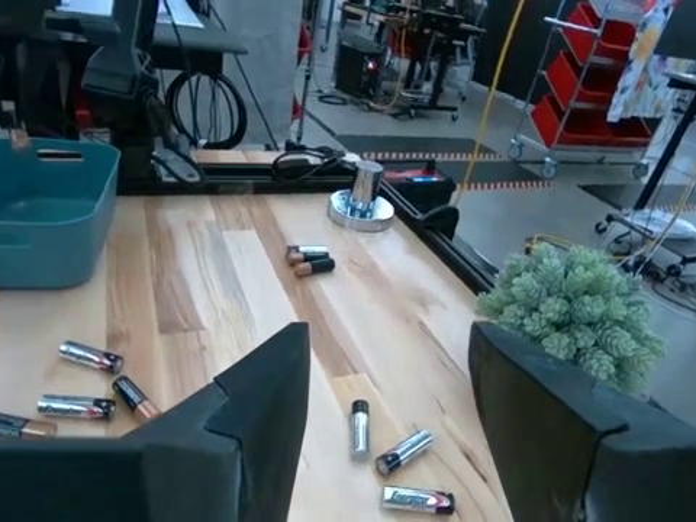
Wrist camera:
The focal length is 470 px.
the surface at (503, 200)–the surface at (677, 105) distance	1.64m
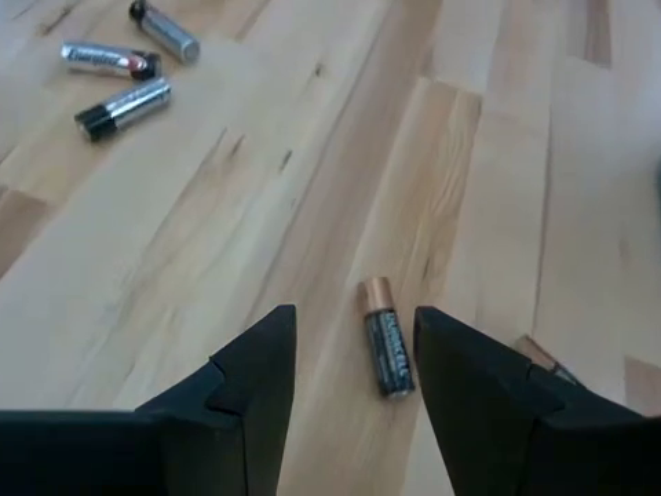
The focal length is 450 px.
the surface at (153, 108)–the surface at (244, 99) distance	0.05m
